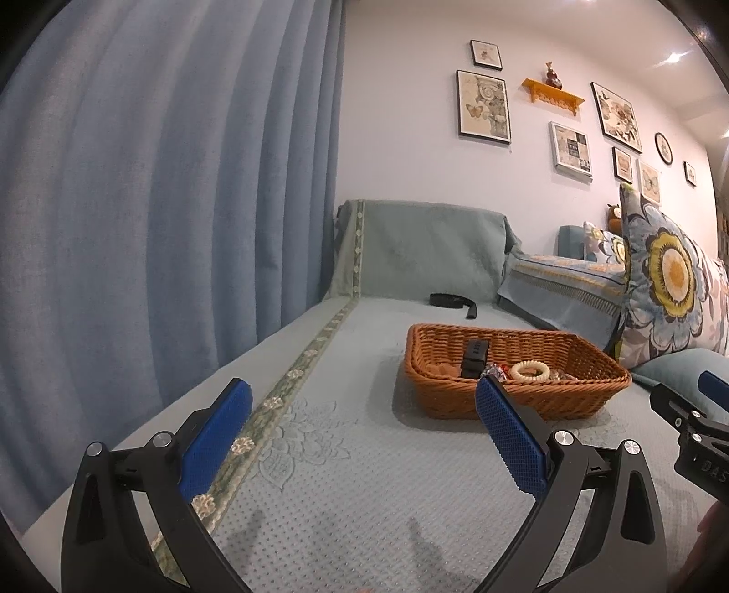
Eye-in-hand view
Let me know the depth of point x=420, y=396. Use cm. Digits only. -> 28.2
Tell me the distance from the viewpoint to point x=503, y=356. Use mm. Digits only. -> 396
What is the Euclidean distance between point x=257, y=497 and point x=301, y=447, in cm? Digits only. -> 7.3
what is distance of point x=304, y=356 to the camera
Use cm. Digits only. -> 45.9
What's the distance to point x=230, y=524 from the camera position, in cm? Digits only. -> 13.2
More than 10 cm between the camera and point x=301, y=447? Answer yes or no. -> yes
